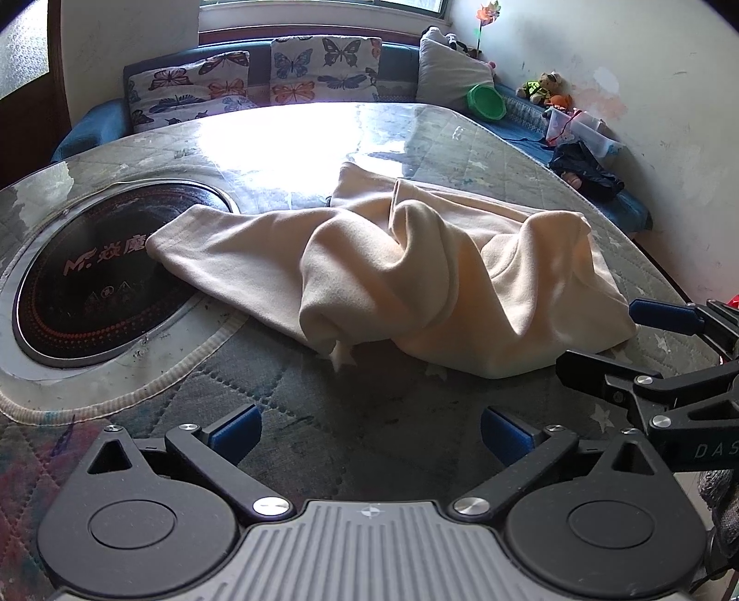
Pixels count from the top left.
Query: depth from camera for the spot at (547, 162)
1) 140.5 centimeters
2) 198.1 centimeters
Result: 1) 140.5 centimeters
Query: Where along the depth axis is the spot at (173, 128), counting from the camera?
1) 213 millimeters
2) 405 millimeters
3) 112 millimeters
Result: 2) 405 millimeters
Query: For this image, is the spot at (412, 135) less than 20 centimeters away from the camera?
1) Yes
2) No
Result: 2) No
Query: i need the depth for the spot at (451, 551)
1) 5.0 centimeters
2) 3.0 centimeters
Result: 1) 5.0 centimeters
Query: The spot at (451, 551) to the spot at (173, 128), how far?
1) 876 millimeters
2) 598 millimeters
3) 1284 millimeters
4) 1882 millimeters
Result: 2) 598 millimeters
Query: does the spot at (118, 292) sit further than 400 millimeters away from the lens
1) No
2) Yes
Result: 1) No
